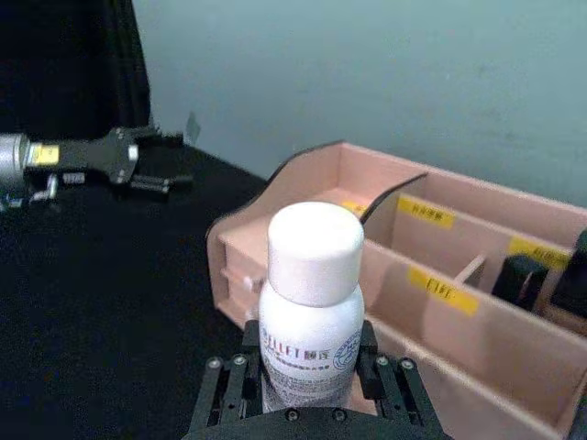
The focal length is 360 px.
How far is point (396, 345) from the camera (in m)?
0.214
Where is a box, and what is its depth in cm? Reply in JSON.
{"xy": [440, 335], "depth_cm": 25.8}
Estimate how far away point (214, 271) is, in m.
0.343
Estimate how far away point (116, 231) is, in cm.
49.9
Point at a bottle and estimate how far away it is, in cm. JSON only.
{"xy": [312, 276], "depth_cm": 11.3}
